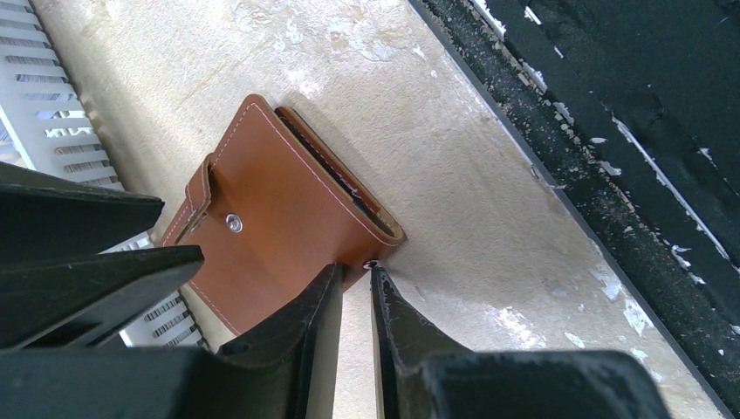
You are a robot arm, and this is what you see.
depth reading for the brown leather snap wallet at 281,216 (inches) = 5.9
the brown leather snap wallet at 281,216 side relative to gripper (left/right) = left
